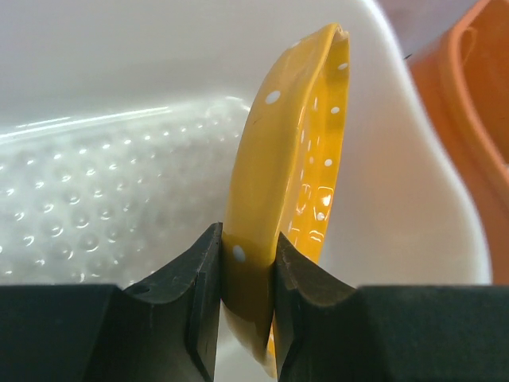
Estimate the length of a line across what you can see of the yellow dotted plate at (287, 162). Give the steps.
Real size ~ 12.5 cm
Edges: (249, 349), (312, 34)
Size in pixels = sqrt((312 - 249)**2 + (349 - 34)**2) = 321 px
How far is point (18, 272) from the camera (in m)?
0.200
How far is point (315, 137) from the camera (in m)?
0.204
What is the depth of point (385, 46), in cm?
23.7
